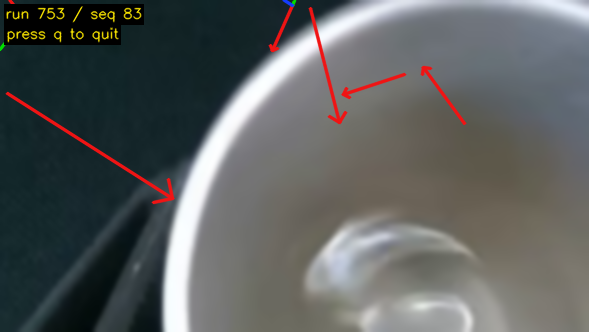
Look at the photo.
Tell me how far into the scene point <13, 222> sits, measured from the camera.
18.5 cm.
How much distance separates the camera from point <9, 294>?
17.8 cm.
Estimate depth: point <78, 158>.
19.0 cm.
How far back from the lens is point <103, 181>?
18.7 cm.
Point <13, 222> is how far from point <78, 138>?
2.8 cm.
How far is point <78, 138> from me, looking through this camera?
19.2 cm.
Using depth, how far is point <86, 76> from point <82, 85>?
0.3 cm.
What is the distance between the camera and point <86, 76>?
19.9 cm.
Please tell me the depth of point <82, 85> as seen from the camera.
19.8 cm.
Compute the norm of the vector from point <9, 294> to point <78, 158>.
4.0 cm.
